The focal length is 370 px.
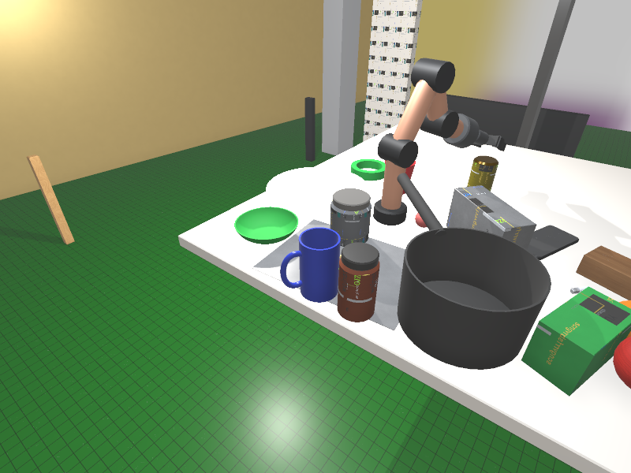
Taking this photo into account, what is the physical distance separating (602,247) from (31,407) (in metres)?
1.732

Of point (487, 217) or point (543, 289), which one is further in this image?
point (487, 217)

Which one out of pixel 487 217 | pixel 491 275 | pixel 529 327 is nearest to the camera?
pixel 529 327

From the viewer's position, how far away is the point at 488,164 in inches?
32.33

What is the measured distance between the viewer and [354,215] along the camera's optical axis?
73.2 centimetres

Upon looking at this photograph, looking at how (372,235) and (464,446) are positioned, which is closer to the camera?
(372,235)

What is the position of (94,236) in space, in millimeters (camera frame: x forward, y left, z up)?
(2194, 1299, -2)

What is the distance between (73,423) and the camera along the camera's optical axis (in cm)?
124.2

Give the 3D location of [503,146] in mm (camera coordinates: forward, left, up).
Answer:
(966, -487, 234)

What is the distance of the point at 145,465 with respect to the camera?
44.59 inches

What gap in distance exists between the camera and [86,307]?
1699 mm

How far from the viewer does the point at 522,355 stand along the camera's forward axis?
0.550 meters

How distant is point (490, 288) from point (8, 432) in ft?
5.003

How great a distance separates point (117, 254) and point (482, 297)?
1.961 meters

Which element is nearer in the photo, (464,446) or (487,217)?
(487,217)

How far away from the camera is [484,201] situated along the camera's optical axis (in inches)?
29.57

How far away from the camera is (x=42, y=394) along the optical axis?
1332 mm

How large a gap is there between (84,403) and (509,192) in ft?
5.018

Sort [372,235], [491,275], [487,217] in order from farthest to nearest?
[372,235], [487,217], [491,275]

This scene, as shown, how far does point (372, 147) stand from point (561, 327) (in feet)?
3.006

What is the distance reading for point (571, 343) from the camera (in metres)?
0.469

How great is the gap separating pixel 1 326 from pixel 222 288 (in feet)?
3.048

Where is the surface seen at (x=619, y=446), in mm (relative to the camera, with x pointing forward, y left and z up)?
(439, -358, -247)
